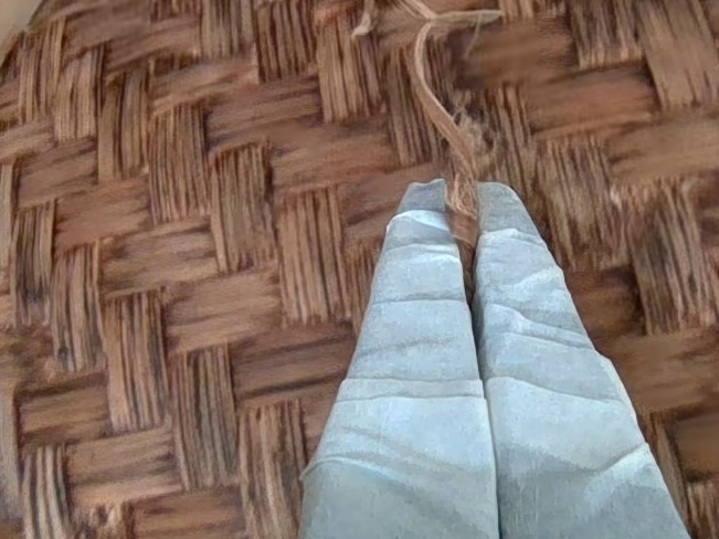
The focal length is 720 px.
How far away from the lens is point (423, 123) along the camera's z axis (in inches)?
6.11

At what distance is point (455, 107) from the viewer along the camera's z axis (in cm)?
15.4

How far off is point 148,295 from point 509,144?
0.280ft

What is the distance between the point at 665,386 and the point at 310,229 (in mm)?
78

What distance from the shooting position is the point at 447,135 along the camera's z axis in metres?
0.152

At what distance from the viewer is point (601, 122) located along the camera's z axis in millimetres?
146

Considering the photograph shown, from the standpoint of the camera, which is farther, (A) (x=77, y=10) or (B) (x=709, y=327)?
(A) (x=77, y=10)

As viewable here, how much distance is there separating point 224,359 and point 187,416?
14 mm

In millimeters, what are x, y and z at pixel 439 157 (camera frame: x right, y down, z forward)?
(17, -24, 152)

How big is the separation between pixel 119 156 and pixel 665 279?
0.406ft

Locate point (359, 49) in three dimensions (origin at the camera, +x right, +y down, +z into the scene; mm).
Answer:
(0, -51, 163)

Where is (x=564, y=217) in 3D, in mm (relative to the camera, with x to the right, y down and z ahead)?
(42, -11, 142)

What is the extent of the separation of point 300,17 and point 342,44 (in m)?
0.014

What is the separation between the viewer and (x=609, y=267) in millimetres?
138

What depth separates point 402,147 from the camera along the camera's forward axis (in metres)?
0.155

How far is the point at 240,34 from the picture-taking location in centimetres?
17.1

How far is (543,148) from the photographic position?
0.483ft

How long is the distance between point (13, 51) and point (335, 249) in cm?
10.6

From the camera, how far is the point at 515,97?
15.2 cm
